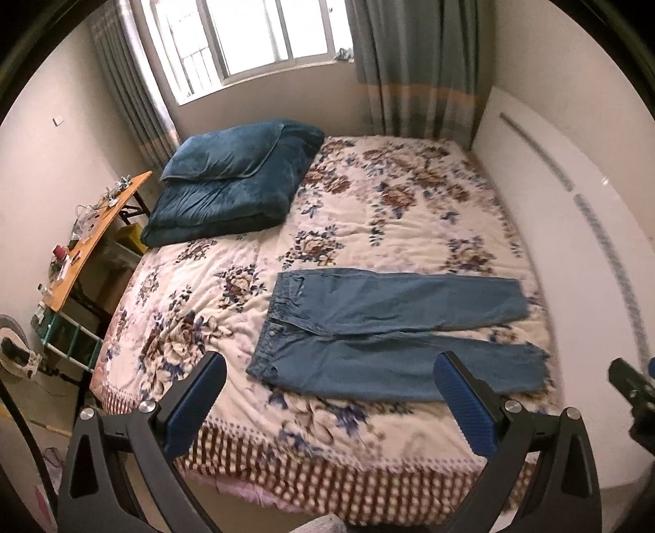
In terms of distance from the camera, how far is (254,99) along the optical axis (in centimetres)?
140.9

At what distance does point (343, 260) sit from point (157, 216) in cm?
100.8

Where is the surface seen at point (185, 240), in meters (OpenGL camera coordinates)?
(-0.699, 0.186, -1.067)

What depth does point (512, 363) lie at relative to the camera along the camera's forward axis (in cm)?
55.8

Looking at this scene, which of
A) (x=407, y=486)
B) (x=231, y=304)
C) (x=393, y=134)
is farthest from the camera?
(x=393, y=134)

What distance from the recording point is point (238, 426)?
56.9cm

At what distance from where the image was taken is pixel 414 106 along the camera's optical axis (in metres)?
1.264

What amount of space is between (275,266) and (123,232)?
1.626 metres

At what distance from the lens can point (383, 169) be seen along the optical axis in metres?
1.132

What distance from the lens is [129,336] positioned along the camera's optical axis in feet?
2.609

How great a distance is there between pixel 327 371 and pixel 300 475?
0.297m

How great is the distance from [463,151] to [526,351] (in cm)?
119.8

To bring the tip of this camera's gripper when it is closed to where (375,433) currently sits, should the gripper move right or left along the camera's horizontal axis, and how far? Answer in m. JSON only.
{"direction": "right", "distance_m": 0.116}

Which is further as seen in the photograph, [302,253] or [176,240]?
[176,240]

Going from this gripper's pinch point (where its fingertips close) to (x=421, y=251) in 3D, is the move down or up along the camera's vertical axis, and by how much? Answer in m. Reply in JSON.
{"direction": "up", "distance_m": 0.131}

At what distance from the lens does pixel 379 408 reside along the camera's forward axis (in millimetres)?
575

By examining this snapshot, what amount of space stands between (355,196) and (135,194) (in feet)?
5.036

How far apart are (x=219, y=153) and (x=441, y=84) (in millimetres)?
1359

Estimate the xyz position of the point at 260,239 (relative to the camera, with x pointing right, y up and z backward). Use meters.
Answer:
(-0.274, 0.158, -0.980)

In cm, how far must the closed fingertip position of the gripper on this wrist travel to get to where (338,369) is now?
55.4

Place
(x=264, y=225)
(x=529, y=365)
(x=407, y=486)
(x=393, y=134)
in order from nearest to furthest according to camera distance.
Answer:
1. (x=407, y=486)
2. (x=529, y=365)
3. (x=264, y=225)
4. (x=393, y=134)

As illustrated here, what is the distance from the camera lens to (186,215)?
102.7 centimetres

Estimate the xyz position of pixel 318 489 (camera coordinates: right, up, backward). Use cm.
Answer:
(-2.5, -51.8, -45.6)

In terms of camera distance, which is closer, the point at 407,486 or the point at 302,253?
the point at 407,486

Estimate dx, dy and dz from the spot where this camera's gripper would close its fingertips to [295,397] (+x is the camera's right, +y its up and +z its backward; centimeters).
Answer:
(-8.8, -28.3, -48.2)

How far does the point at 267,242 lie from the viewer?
964 mm

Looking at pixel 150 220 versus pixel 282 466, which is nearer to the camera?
pixel 282 466
